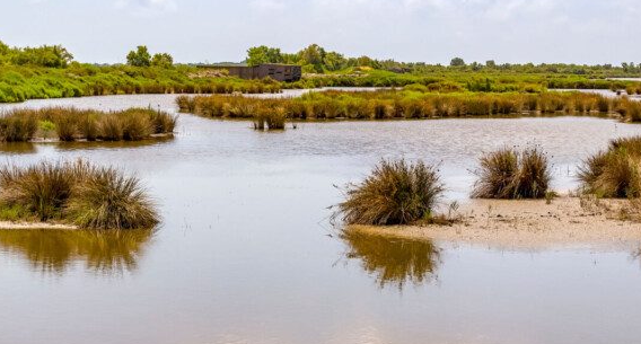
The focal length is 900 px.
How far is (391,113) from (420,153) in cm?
1944

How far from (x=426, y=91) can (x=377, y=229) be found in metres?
52.5

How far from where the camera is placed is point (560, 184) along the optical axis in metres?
19.1

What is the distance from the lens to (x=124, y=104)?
55.6 m

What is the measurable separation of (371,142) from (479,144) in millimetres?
3504

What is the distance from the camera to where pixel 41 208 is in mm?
13696

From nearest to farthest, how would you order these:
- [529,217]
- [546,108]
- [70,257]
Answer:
[70,257] → [529,217] → [546,108]

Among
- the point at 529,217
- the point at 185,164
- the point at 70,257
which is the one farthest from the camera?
the point at 185,164

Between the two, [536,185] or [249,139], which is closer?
[536,185]

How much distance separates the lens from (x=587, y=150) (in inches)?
1069

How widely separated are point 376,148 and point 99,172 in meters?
14.5

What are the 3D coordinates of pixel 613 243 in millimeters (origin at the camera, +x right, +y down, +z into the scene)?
(4099, 988, 12888)

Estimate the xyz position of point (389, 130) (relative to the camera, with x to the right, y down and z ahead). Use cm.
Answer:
(276, -167, 3605)

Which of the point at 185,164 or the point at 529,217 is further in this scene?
the point at 185,164

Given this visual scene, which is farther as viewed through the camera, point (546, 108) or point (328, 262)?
point (546, 108)

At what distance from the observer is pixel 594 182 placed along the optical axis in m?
17.3

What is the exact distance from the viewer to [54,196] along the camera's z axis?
13888 mm

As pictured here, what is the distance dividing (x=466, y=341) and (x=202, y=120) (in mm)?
34195

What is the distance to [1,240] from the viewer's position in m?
12.3

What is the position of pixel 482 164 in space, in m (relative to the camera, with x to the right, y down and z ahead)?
(3.07, -0.16, 17.26)

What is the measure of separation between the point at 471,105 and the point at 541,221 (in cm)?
3422

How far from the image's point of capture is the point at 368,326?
28.4ft

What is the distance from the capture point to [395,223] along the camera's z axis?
14007 mm
